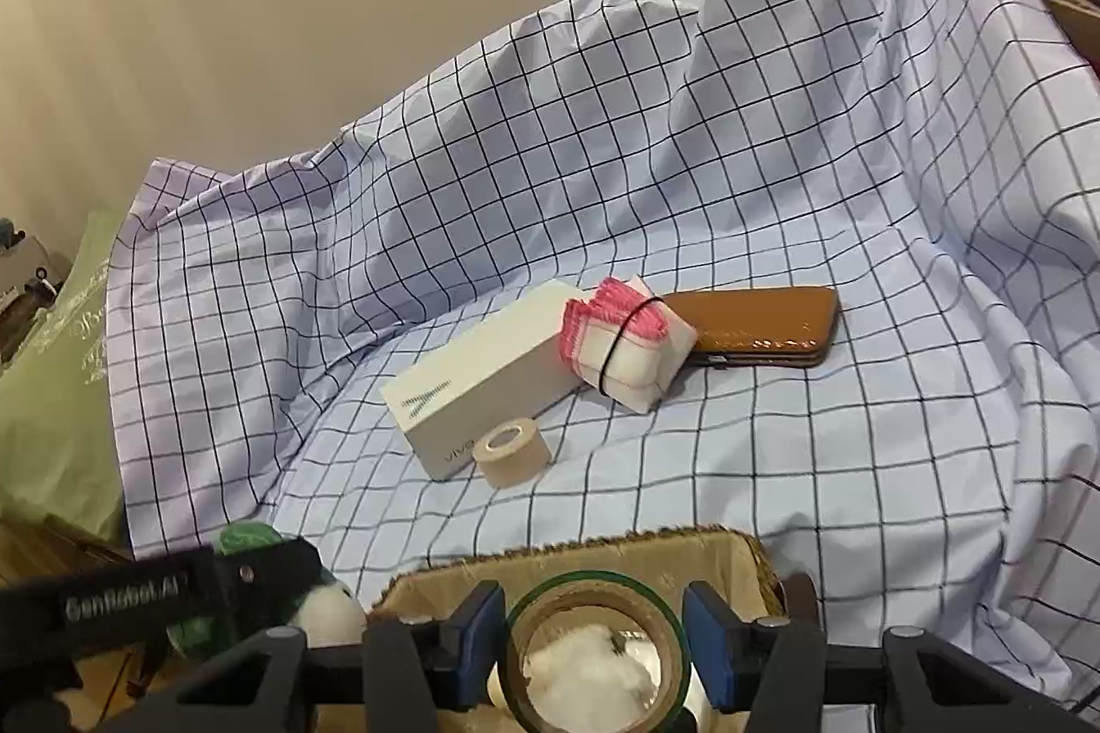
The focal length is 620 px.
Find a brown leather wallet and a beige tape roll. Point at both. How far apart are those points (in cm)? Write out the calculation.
Brown leather wallet: pixel (755, 326), depth ~ 42.1 cm
Beige tape roll: pixel (510, 455), depth ~ 40.0 cm
Gap across the image ~ 19.3 cm
Depth gap = 42.1 - 40.0 = 2.1 cm
Straight-line distance = sqrt(gap across the image**2 + depth gap**2) = sqrt(19.3**2 + 2.1**2) = 19.4 cm
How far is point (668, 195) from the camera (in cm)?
57.7
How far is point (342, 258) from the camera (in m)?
0.662
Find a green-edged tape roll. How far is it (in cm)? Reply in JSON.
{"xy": [570, 591], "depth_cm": 12.6}
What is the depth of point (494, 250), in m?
0.648
